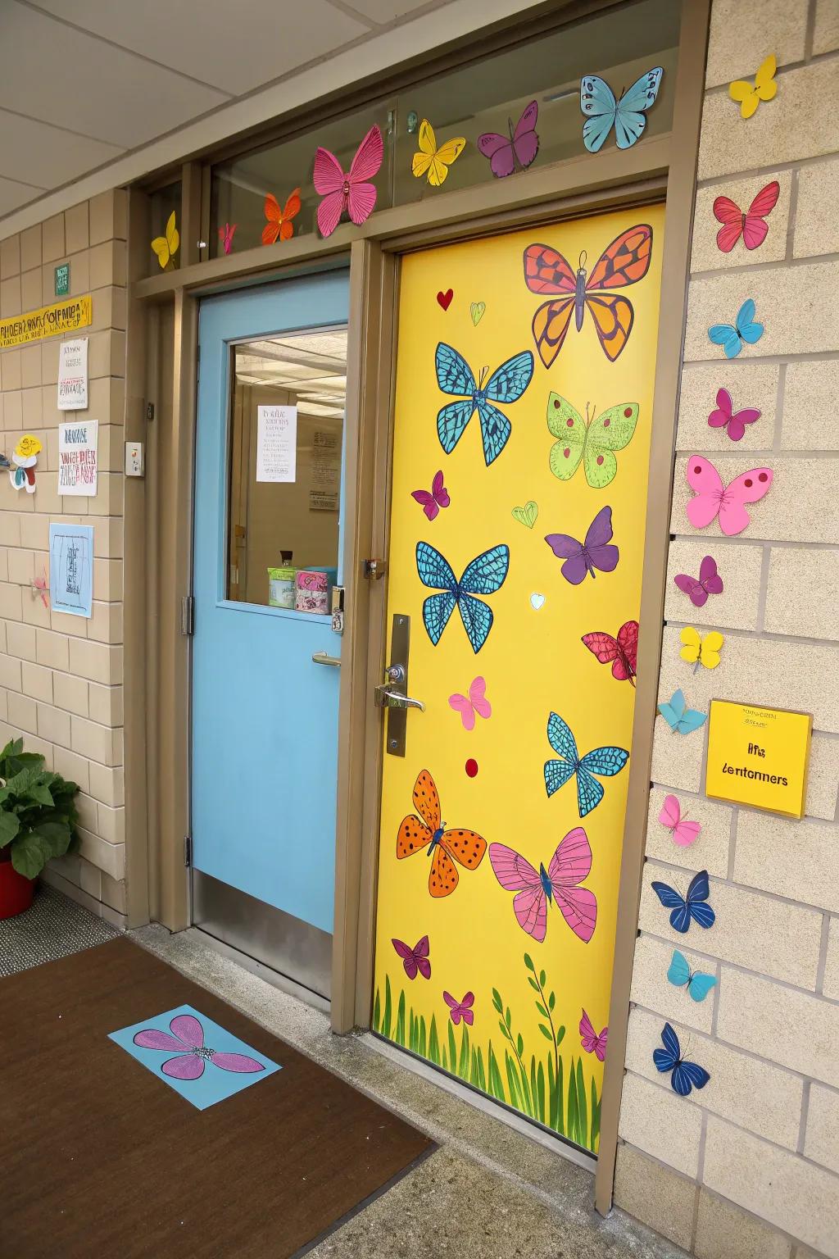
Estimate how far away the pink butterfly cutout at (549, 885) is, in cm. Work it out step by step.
Edges: (582, 828), (583, 942)
Real size ≈ 25.9 cm
Size in the image = √((583 - 582)² + (942 - 828)²) = 114 px
Focal length ≈ 860 px
Distance from the camera = focal length × real size / size in the image = 860 × 25.9 / 114 = 195.4 cm
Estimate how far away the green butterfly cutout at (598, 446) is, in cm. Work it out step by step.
Edges: (552, 474), (638, 405)
Real size ≈ 23.3 cm
Size in the image = √((638 - 552)² + (474 - 405)²) = 110 px
Distance from the camera = focal length × real size / size in the image = 860 × 23.3 / 110 = 182.2 cm
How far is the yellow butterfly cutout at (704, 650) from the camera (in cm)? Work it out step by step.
Edges: (679, 648), (723, 647)
Real size ≈ 7.9 cm
Size in the image = √((723 - 679)² + (648 - 647)²) = 44 px
Distance from the camera = focal length × real size / size in the image = 860 × 7.9 / 44 = 154.4 cm
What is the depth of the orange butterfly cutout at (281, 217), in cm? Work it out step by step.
Edges: (271, 193), (267, 245)
Real size ≈ 14.0 cm
Size in the image = √((271 - 267)² + (245 - 193)²) = 52 px
Distance from the camera = focal length × real size / size in the image = 860 × 14.0 / 52 = 231.5 cm
